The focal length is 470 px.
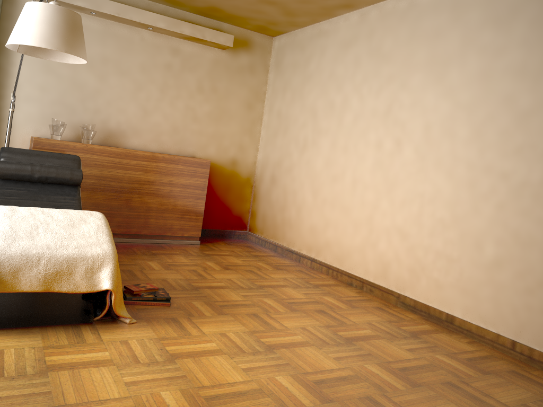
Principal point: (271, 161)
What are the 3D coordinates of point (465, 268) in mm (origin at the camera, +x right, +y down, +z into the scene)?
(1276, 705, 3083)

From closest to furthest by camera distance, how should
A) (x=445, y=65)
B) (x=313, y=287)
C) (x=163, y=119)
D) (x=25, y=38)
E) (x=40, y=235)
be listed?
(x=40, y=235) < (x=25, y=38) < (x=445, y=65) < (x=313, y=287) < (x=163, y=119)

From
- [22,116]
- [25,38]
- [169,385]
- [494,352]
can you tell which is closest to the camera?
[169,385]

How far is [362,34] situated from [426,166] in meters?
1.48

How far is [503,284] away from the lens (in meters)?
2.85

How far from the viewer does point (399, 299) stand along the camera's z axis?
353cm

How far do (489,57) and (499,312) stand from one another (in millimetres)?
1634

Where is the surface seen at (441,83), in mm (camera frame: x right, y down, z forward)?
(1245, -567, 3432)

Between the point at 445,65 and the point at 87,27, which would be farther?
the point at 87,27

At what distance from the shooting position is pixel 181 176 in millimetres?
4758

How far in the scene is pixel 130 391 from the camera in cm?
179

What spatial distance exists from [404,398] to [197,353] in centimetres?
95

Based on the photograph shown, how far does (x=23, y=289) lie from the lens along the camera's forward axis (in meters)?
2.19

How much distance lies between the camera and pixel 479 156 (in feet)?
10.2

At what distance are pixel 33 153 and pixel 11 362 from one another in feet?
6.73

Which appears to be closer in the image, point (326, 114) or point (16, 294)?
point (16, 294)

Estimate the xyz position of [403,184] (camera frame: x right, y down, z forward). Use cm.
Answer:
(102, 18, 363)

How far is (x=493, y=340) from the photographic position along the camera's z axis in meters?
2.85

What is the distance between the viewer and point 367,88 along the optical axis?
412 cm

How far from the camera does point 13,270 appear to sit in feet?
7.13

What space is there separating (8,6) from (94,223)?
2817 mm

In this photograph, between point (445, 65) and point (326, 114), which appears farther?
point (326, 114)

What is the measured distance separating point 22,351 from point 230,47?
153 inches
